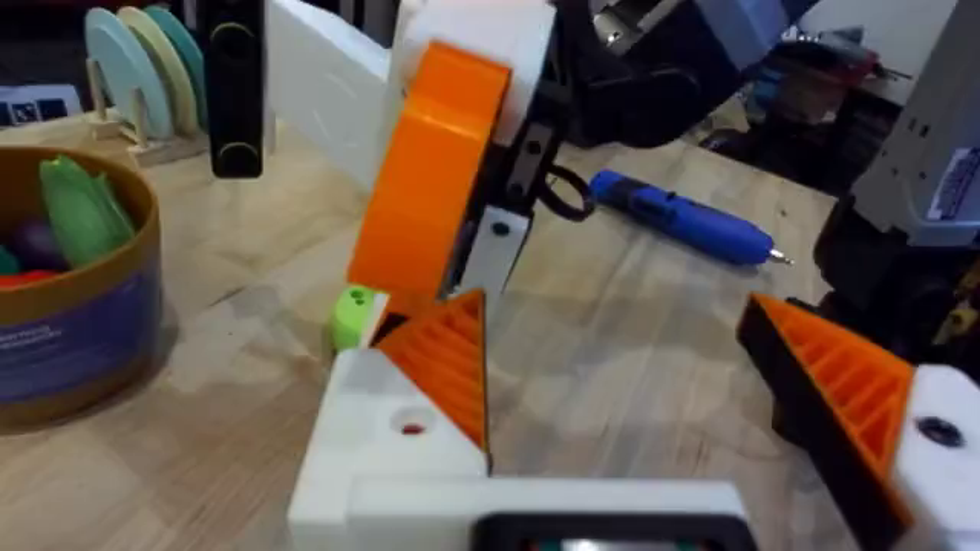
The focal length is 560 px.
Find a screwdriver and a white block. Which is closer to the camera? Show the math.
Screwdriver: pixel (682, 216), depth ≈ 60.1 cm
White block: pixel (476, 32), depth ≈ 12.2 cm
Comparison: 12.2 < 60.1
Answer: white block
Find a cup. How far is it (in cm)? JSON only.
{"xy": [77, 308], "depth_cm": 25.7}
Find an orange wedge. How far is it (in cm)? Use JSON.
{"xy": [437, 170], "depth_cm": 11.2}
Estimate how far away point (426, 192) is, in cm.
11.2
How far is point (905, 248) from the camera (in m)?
0.332
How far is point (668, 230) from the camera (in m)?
0.618
